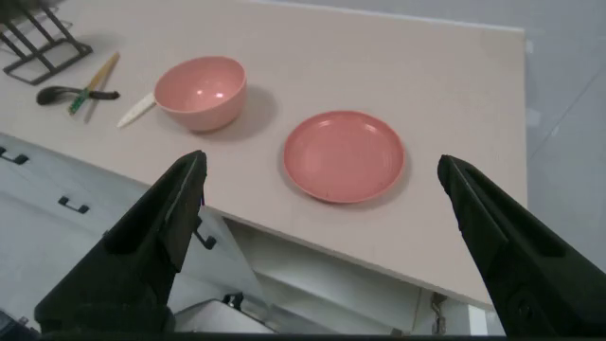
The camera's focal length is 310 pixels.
Check whether the distance from the camera to the point at [598, 94] exceeds 30 cm.
Yes
Under 19 cm from the camera, the plate located at [345, 155]?
No
Measure the straight-line distance from the point at [546, 139] to the point at [44, 123].
115.8 cm
